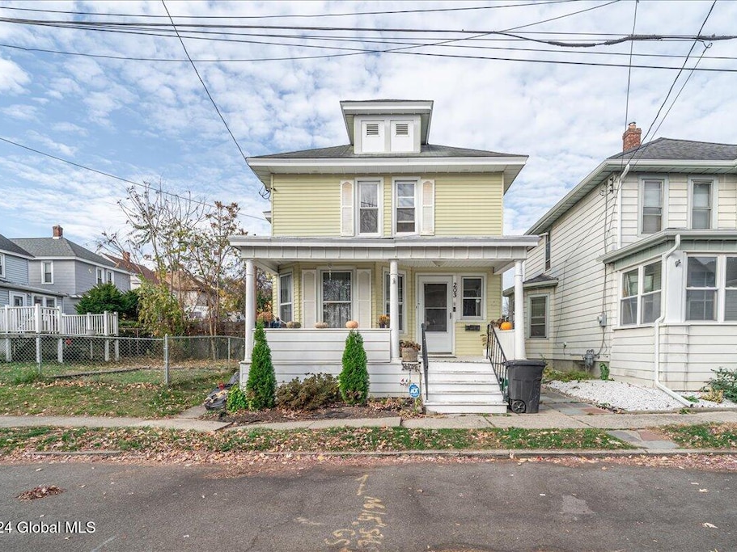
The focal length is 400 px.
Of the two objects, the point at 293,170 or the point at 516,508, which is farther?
the point at 293,170

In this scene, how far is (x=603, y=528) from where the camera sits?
12.3ft

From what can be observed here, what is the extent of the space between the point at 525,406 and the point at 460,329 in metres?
3.48

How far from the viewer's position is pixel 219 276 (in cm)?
1951

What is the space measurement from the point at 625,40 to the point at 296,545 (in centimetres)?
875

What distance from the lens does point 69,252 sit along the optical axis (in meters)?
30.2

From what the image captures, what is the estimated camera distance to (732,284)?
30.2ft

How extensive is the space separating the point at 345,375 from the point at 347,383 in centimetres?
18

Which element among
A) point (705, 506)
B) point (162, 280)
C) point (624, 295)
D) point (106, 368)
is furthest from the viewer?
point (162, 280)

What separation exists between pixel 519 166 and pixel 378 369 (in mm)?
6768

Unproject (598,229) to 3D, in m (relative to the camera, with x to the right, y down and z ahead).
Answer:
(7.18, -1.46, 12.41)

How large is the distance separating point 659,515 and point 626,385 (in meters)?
7.11

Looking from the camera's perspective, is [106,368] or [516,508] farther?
[106,368]

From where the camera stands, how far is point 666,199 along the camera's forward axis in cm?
1149

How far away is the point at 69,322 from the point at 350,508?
17.2 m

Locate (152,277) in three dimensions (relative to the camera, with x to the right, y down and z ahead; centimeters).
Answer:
(-1169, 9, 2217)

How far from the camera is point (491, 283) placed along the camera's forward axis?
37.3 feet

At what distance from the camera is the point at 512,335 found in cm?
920

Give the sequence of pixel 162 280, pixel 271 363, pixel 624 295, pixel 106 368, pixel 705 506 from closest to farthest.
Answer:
pixel 705 506 → pixel 271 363 → pixel 624 295 → pixel 106 368 → pixel 162 280

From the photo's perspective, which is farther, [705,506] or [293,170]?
[293,170]

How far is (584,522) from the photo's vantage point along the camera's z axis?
12.6 ft

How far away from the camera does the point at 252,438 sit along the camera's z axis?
6.57m

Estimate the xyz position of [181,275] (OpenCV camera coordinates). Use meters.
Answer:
(-8.70, -0.04, 19.05)
